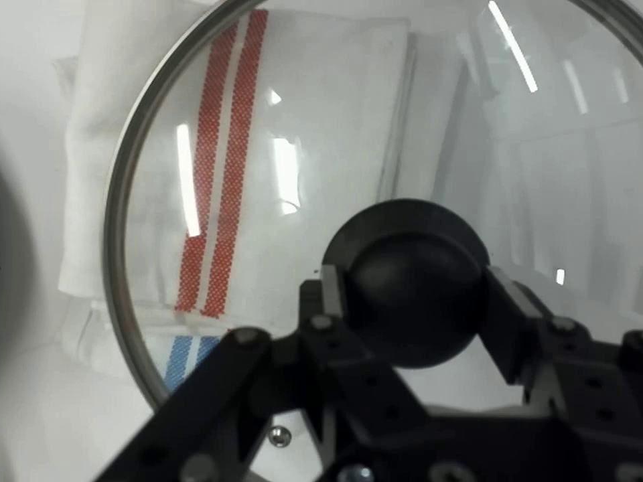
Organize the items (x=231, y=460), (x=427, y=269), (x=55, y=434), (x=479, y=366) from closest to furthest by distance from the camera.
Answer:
(x=231, y=460) < (x=427, y=269) < (x=479, y=366) < (x=55, y=434)

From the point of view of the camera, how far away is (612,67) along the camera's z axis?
23.4cm

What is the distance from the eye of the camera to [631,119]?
0.23 m

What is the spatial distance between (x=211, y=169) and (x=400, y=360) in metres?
0.13

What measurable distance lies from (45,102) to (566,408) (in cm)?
31.5

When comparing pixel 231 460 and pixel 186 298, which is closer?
pixel 231 460

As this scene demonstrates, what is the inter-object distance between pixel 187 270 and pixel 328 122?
0.317ft

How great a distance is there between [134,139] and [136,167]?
0.038 feet

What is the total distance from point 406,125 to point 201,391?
17.2 centimetres

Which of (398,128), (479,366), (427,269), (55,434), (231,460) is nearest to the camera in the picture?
(231,460)

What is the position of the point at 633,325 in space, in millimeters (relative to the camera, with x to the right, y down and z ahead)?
(154, 42, 244)

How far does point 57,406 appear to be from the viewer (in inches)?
12.21

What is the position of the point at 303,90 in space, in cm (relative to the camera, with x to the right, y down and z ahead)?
(-0.8, -6.9, 22.4)

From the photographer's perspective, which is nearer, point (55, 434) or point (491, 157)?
point (491, 157)

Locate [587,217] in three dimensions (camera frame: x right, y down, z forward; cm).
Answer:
(13.2, -1.1, 24.5)

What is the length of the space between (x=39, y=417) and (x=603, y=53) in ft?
1.25

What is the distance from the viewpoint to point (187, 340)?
10.66 inches

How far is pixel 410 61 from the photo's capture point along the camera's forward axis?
0.23 m

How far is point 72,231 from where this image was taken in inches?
9.19

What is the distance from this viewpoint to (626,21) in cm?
18.4

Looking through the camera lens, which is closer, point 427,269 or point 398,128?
point 427,269

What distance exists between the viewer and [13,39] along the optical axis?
0.971 ft

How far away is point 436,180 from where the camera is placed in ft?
0.81
